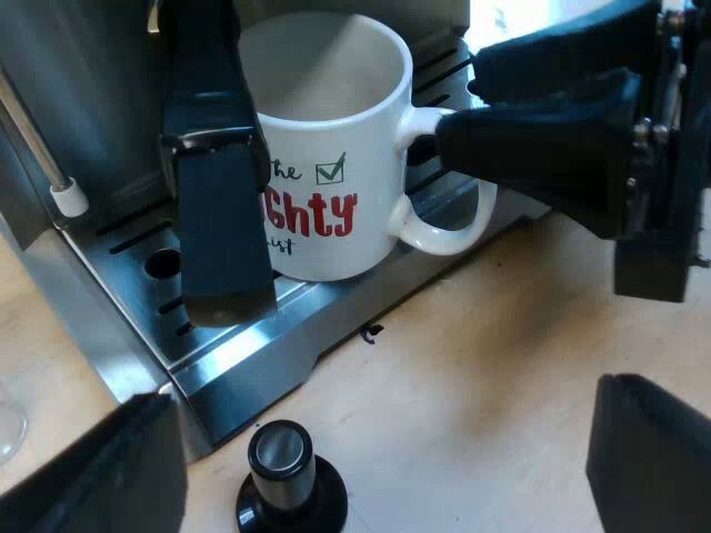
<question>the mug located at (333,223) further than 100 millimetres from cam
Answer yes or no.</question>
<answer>Yes</answer>
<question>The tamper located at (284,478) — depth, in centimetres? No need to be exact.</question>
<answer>25 centimetres</answer>
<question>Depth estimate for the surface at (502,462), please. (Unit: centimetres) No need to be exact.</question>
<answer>33 centimetres</answer>
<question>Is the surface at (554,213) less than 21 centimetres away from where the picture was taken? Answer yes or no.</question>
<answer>No</answer>
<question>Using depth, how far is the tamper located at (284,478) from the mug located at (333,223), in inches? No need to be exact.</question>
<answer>4 inches</answer>
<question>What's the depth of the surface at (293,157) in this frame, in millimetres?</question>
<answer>261 millimetres</answer>
